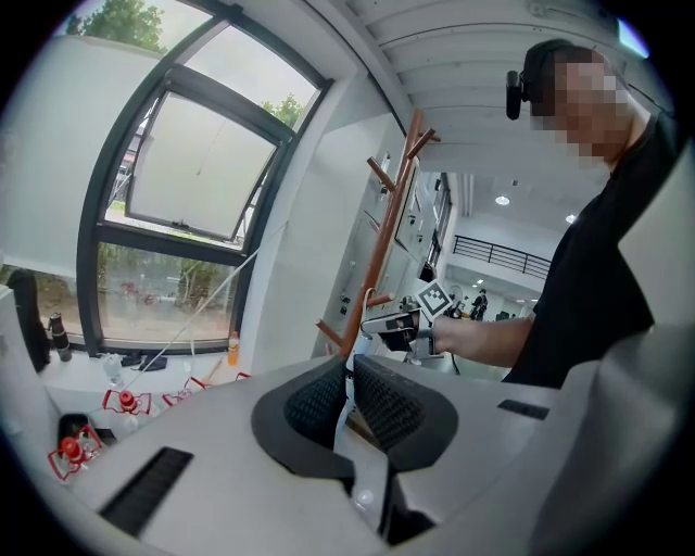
Along the viewing direction, how far away is the surface at (391, 225)? In centimetres, please. Digits only. 38.0
Depth estimate for the surface at (462, 176), please. In centimetres, please. Digits only. 419.3
What depth would a depth sensor at the camera report for the surface at (313, 241)? In centimetres, please. Digits only. 63.9
What's the range from the camera to the surface at (305, 240)? In centimetres, please. Digits only. 67.2
Which of the surface at (307, 134) and the surface at (485, 352) is the camera farther from? surface at (307, 134)
Please tell me the depth of the surface at (252, 381) as seen from the camera. In centimetres, please. Digits only. 6.2
